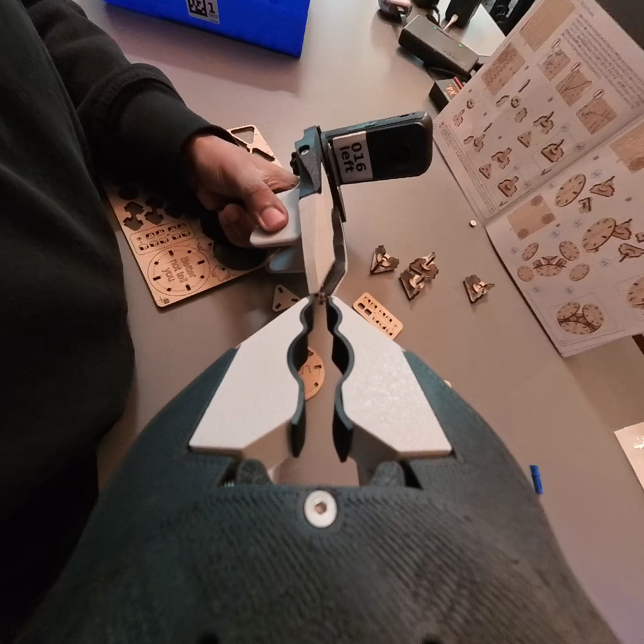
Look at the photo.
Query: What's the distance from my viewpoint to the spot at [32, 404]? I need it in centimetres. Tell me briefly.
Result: About 13.5 cm.
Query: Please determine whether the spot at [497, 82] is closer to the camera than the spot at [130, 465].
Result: No
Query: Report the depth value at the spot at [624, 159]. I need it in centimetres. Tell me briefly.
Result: The depth is 25.1 cm.
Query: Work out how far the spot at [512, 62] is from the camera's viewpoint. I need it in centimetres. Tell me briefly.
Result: Its depth is about 31.3 cm.
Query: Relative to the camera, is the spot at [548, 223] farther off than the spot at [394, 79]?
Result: No
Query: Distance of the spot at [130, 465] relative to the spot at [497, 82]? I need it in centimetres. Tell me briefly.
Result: Best guess: 49.0 cm.
